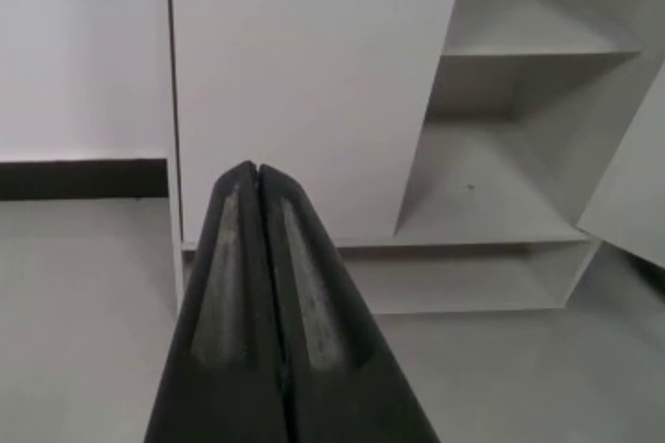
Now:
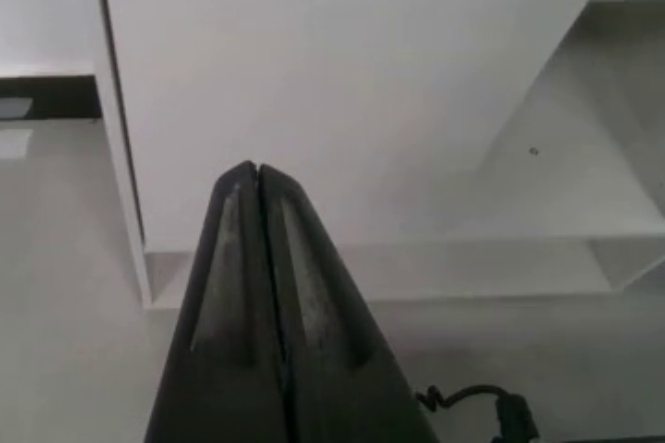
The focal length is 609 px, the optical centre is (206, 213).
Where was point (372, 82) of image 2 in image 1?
[331, 105]
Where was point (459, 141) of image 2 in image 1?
[398, 153]
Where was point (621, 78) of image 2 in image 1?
[532, 139]
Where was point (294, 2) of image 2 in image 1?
[275, 48]
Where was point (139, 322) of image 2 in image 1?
hidden
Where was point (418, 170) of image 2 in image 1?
[375, 181]
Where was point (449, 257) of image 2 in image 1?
[420, 281]
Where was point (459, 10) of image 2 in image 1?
[377, 51]
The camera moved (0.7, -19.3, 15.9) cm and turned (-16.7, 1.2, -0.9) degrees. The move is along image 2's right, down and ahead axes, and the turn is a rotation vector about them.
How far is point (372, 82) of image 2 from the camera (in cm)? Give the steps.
Match in image 1: (331, 105)
Lens distortion: small
Without the rotation = (331, 105) rotated by (16.7, -1.2, 0.9) degrees = (333, -91)
Shift in y = -91 − 82 = -173 px
Pixels from centre = -91 − 213 = -304 px
Depth = (focal length × move down − pixels from centre × move ahead) / shift = (609 × (-19.3) − (-304) × 15.9) / (-173) = (-11753.7 − (-4833.6)) / (-173) = -6920.1 / (-173) = 40.0 cm
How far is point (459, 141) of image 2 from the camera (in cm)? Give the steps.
Match in image 1: (398, 153)
Lens distortion: small
Without the rotation = (398, 153) rotated by (16.7, -1.2, 0.9) degrees = (400, -33)
Shift in y = -33 − 141 = -174 px
Pixels from centre = -33 − 213 = -246 px
Depth = (focal length × move down − pixels from centre × move ahead) / shift = (609 × (-19.3) − (-246) × 15.9) / (-174) = (-11753.7 − (-3911.4)) / (-174) = -7842.3 / (-174) = 45.1 cm
